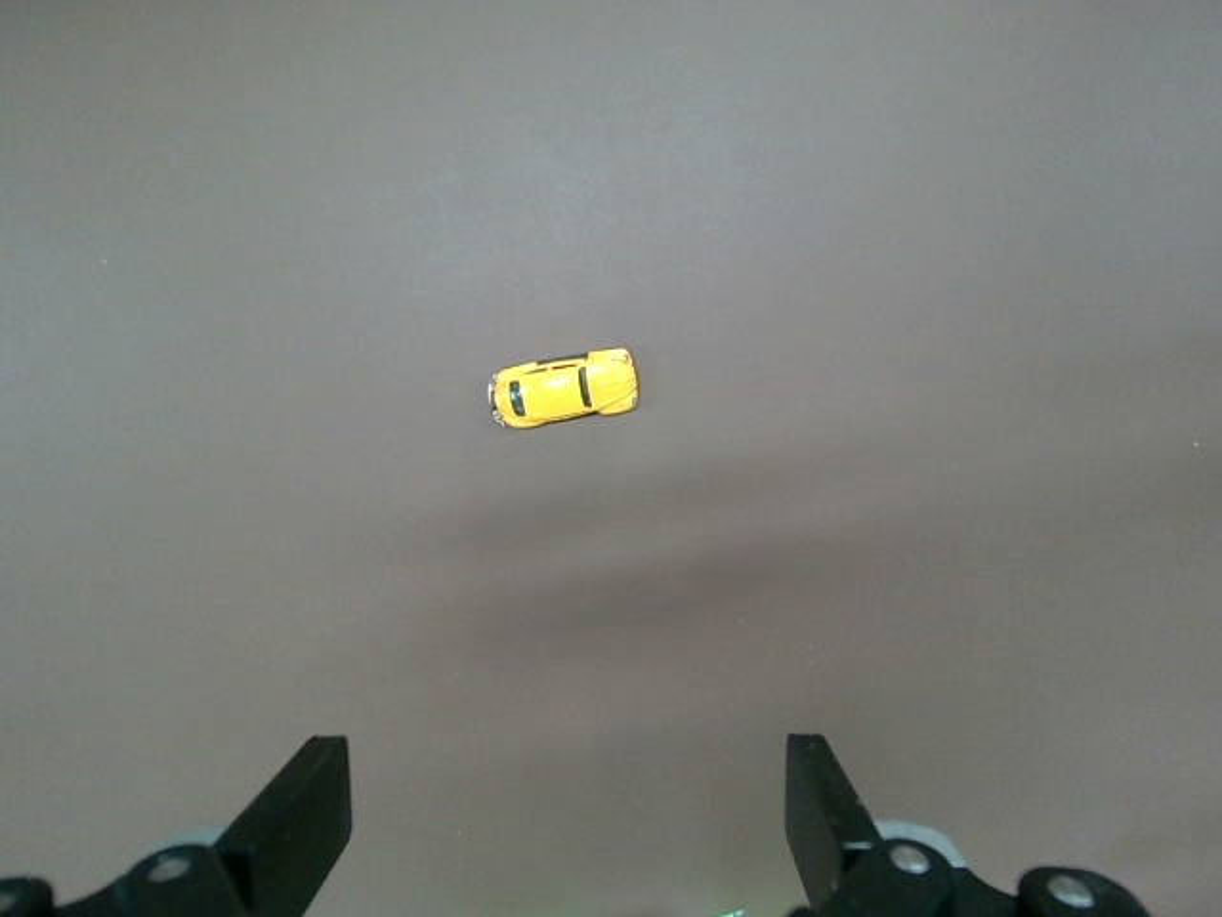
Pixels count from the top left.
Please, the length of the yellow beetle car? around 4.3 inches
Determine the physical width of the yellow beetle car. around 1.7 inches
